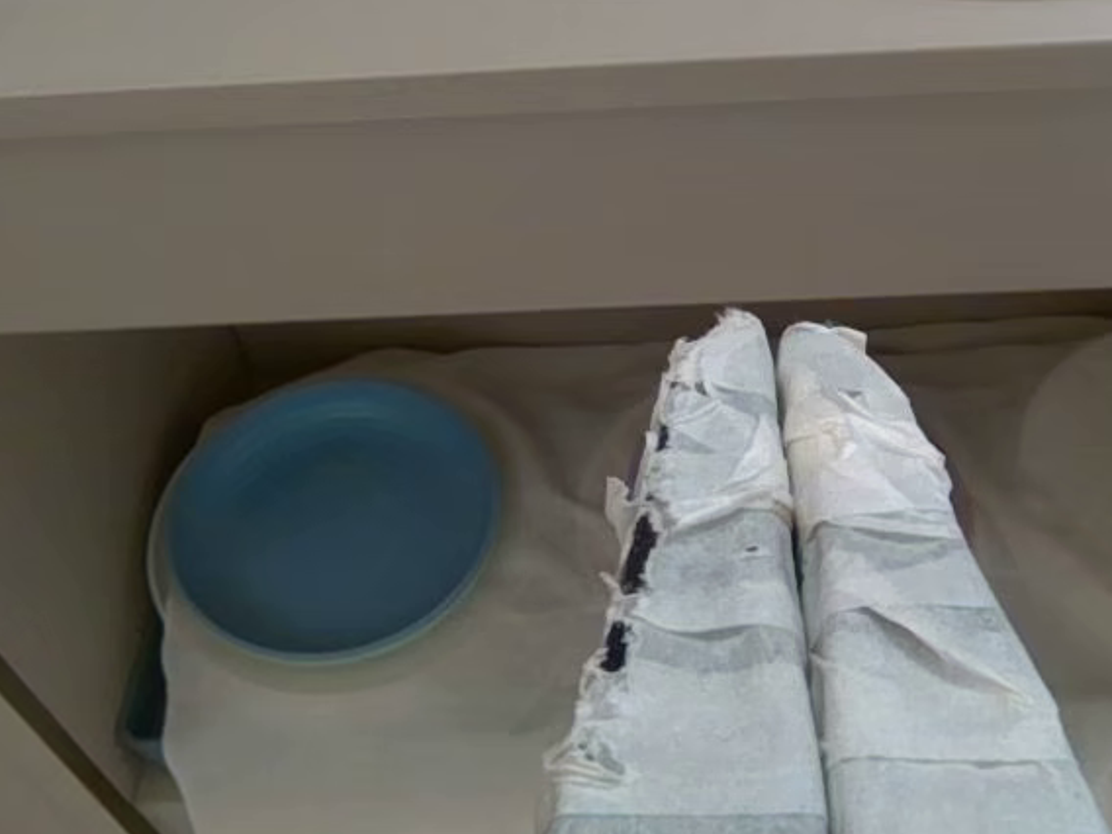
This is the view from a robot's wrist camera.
the blue plate at (331, 511) measured width (meters)	0.198
distance from camera to the crinkled white cloth at (392, 784) (meters)	0.710
